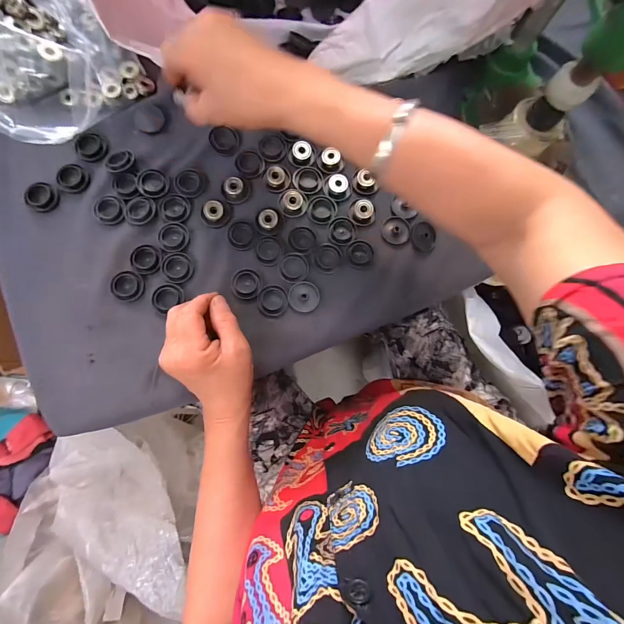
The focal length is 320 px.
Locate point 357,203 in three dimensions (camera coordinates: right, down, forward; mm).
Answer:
(53, -126, 374)

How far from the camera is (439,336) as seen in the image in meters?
0.435

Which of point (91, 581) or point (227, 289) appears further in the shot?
point (91, 581)

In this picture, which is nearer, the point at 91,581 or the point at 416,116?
the point at 416,116

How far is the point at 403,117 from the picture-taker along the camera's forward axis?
238 millimetres

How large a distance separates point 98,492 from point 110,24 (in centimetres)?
53.2

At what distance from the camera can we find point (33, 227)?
35.2 centimetres

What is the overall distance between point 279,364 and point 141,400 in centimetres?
14.4

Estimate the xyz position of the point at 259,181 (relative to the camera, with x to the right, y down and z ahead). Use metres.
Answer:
(-0.062, -0.153, 0.377)

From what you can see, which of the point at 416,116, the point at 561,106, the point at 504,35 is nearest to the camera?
the point at 416,116

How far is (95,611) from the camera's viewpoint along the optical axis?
45.0cm

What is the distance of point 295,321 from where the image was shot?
0.352m

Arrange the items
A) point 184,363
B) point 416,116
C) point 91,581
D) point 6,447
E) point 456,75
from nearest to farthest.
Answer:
point 416,116 < point 184,363 < point 456,75 < point 91,581 < point 6,447

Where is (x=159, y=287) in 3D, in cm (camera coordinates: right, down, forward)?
(-16.4, -2.6, 34.8)

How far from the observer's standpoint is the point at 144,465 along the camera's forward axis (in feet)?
1.386

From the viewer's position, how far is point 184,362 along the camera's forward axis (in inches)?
10.78

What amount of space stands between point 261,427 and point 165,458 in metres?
0.229

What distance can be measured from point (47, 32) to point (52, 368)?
384 millimetres

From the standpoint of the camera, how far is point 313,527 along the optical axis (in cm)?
25.8

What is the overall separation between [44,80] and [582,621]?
23.48 inches

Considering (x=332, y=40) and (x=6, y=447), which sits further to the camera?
(x=6, y=447)

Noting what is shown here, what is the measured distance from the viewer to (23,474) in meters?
0.644

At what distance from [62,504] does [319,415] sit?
35.2cm
